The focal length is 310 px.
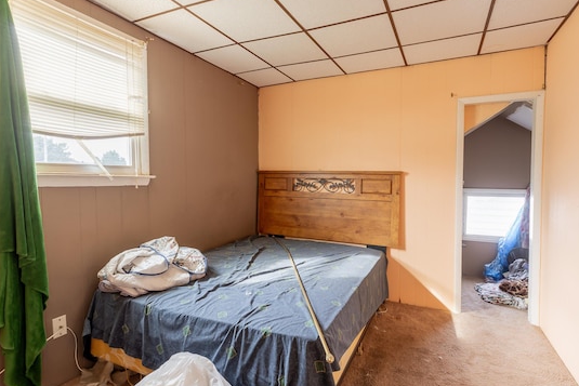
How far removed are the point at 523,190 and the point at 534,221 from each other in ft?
5.49

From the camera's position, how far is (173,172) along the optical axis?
2.48 metres

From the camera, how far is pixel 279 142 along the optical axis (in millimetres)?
3563

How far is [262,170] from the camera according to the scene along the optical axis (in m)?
3.65

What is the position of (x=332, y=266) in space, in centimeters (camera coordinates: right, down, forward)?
(34, 57, 240)

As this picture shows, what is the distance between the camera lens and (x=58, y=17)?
1736 mm

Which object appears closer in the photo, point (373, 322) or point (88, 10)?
point (88, 10)

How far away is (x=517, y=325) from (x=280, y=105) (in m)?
3.07

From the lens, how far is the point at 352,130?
3.19 metres

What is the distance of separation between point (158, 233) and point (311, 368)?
1.60 metres

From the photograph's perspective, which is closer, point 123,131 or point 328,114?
point 123,131

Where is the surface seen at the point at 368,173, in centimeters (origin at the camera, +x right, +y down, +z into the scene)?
(80, -20, 309)

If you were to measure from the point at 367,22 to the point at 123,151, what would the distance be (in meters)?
1.92

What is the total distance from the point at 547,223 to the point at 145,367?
2.96 metres

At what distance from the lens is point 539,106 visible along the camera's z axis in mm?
2487

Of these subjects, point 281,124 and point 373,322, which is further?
point 281,124

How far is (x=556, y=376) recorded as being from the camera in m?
1.91

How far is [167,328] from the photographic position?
1598mm

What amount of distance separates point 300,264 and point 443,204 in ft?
4.79

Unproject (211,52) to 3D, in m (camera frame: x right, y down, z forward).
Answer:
(-0.67, -1.21, 2.62)

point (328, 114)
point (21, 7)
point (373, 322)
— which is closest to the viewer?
point (21, 7)

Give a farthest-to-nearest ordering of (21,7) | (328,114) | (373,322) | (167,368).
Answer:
(328,114)
(373,322)
(21,7)
(167,368)

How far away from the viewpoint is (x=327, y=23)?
6.99ft
